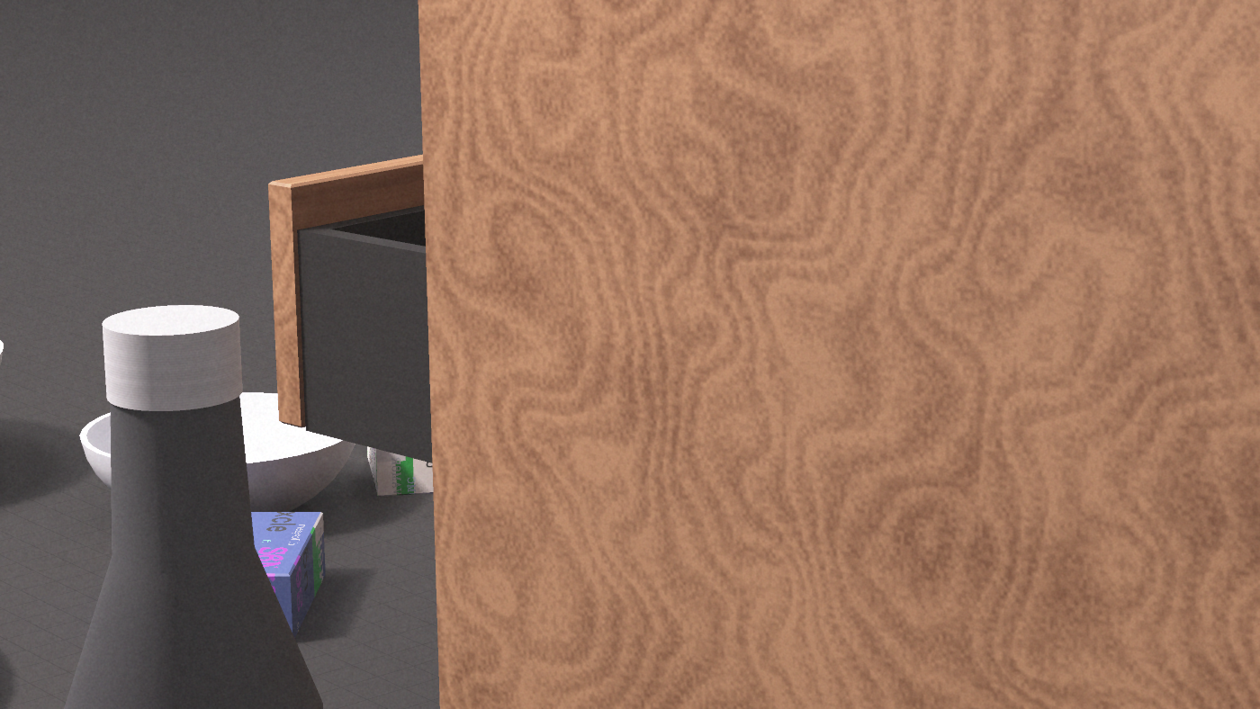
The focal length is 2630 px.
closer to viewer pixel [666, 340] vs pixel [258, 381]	Pixel [666, 340]
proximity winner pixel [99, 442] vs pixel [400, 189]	Pixel [400, 189]
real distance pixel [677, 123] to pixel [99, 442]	21.9 inches
